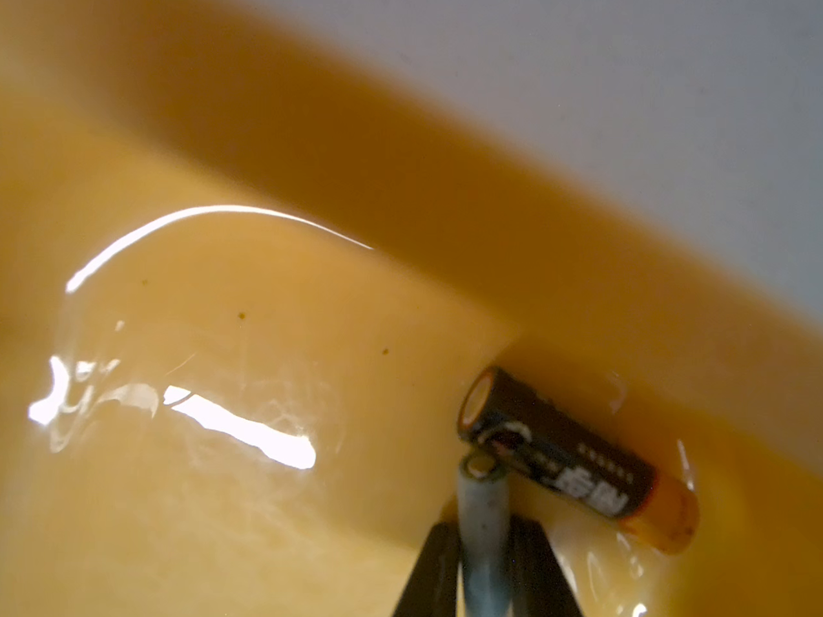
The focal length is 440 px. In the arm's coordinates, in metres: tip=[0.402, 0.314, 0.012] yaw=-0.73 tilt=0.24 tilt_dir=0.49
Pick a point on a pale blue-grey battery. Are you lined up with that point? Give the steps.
Pale blue-grey battery: at (486, 555)
Where the gripper would land: (479, 543)
Error right in the picture ~ 0.000 m
Error up in the picture ~ 0.006 m, after correcting for the viewing angle (in raw pixels, the point is below the landing spot)
Picture right, in the arm's axes = (cos(yaw), sin(yaw)) = (cos(-0.73), sin(-0.73)) = (0.745, -0.667)
Picture up, in the arm's axes = (-sin(yaw), cos(yaw)) = (0.667, 0.745)
Move = error right * picture right + error up * picture up = 0.000 * (0.745, -0.667) + 0.006 * (0.667, 0.745) = (0.004, 0.004) m
Target = tip + move = (0.402, 0.314) + (0.004, 0.004) = (0.406, 0.318) m
Distance to move = sqrt(0.004**2 + 0.004**2) = 0.006 m
Lined up (within 0.02 m)? 0.006 < 0.02, so yes
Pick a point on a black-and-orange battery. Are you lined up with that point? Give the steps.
Black-and-orange battery: at (578, 462)
Where the gripper would land: (479, 543)
Error right in the picture ~ 0.016 m
Error up in the picture ~ 0.027 m
Picture right, in the arm's axes = (cos(yaw), sin(yaw)) = (cos(-0.73), sin(-0.73)) = (0.745, -0.667)
Picture up, in the arm's axes = (-sin(yaw), cos(yaw)) = (0.667, 0.745)
Move = error right * picture right + error up * picture up = 0.016 * (0.745, -0.667) + 0.027 * (0.667, 0.745) = (0.030, 0.009) m
Target = tip + move = (0.402, 0.314) + (0.030, 0.009) = (0.432, 0.323) m
Distance to move = sqrt(0.030**2 + 0.009**2) = 0.031 m
Lined up (within 0.02 m)? 0.031 >= 0.02, so no
